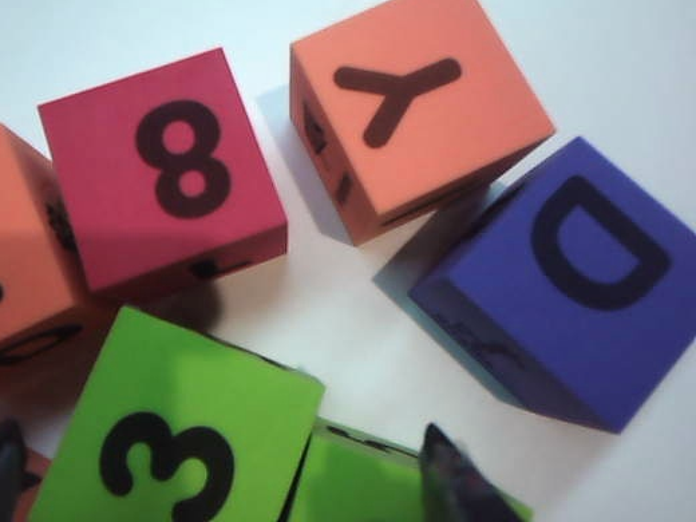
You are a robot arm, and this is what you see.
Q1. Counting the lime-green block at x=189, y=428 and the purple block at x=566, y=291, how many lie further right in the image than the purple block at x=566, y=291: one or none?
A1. none

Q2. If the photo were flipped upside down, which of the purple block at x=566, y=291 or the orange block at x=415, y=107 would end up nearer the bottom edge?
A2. the orange block

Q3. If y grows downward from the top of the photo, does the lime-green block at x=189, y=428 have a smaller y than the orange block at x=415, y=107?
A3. no

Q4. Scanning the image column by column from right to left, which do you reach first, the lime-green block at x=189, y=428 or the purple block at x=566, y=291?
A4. the purple block

